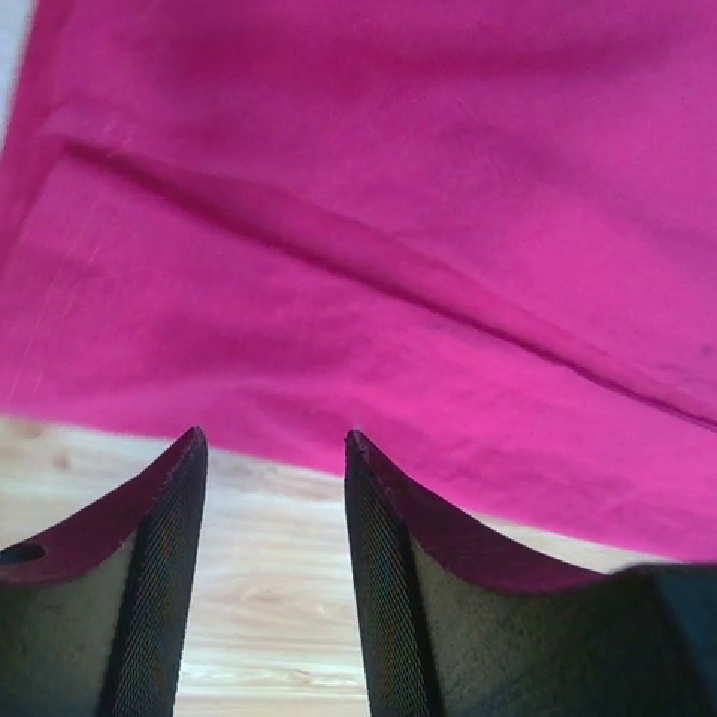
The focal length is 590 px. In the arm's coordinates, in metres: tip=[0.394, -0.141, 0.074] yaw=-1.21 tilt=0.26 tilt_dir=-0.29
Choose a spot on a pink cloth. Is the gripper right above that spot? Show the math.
Pink cloth: pixel (442, 227)
Spot straight below the gripper: (247, 317)
Gap right in the image ≈ 0.063 m
Gap up in the image ≈ 0.030 m
Image right, in the arm's axes = (cos(yaw), sin(yaw)) = (cos(-1.21), sin(-1.21)) = (0.353, -0.936)
Image up, in the arm's axes = (-sin(yaw), cos(yaw)) = (0.936, 0.353)
Move = gap right × image right + gap up × image up = 0.063 × (0.353, -0.936) + 0.030 × (0.936, 0.353) = (0.050, -0.048) m
Target = tip + move = (0.394, -0.141) + (0.050, -0.048) = (0.444, -0.189) m
Length of the move = √(0.050² + (-0.048)²) = 0.069 m
Lined up (within 0.02 m)? 0.069 ≥ 0.02, so no
